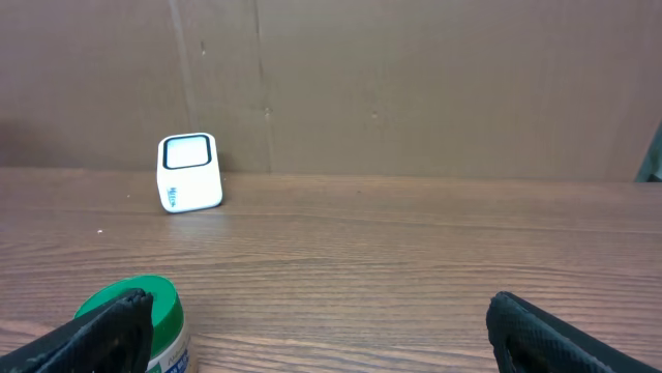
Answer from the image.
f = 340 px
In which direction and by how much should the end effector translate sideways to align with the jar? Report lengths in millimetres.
Left: 109mm.

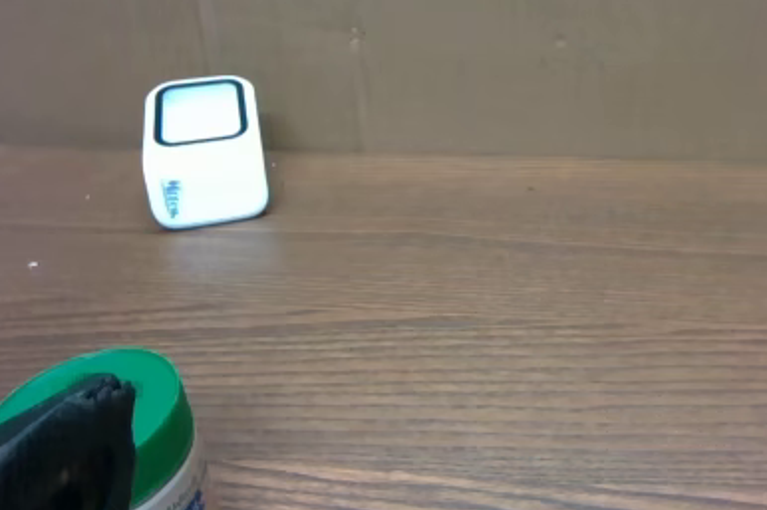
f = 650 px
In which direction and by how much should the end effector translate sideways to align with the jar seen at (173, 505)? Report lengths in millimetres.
Left: 109mm.

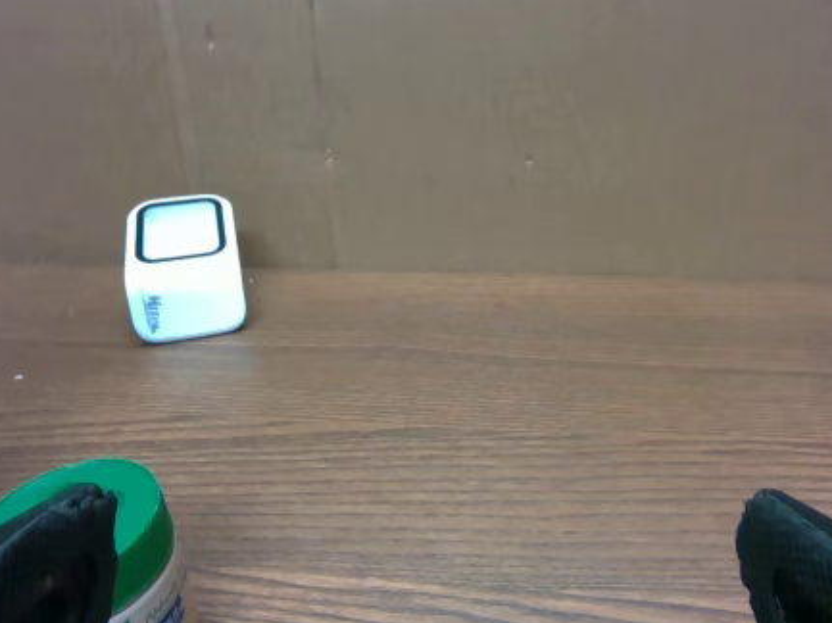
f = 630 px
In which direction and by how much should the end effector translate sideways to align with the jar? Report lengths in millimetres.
Left: 108mm.

